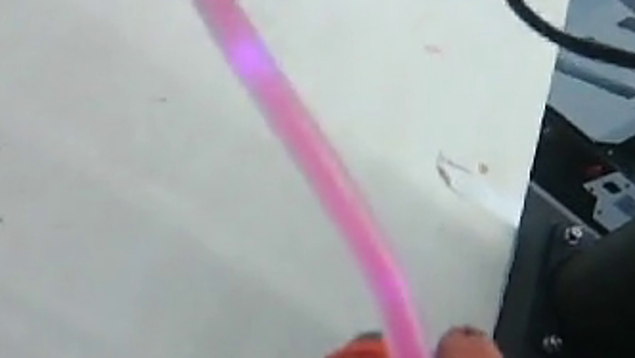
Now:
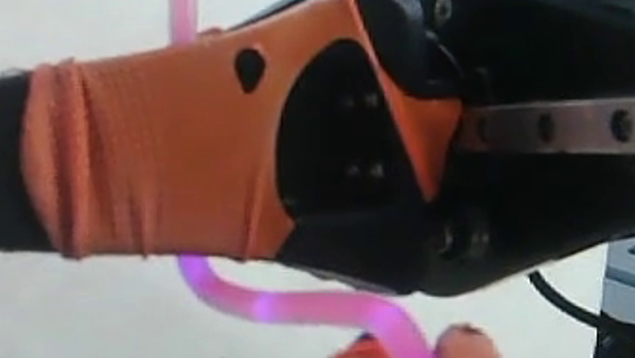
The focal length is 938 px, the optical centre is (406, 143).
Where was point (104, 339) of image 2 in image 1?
[30, 68]
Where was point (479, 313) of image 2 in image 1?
[429, 76]
